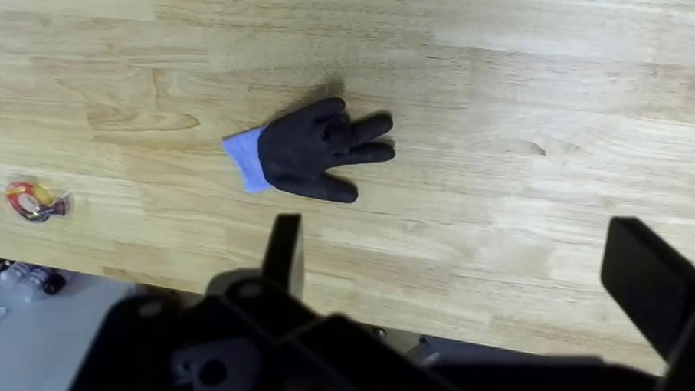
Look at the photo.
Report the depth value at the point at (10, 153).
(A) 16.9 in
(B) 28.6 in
B
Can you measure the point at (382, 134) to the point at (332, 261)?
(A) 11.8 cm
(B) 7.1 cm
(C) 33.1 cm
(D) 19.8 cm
D
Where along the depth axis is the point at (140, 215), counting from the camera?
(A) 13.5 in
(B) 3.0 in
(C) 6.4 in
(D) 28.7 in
D
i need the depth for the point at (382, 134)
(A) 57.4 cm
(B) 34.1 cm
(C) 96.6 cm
A
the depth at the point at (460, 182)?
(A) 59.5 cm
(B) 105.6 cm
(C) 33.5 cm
A
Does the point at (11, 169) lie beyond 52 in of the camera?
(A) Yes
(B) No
B
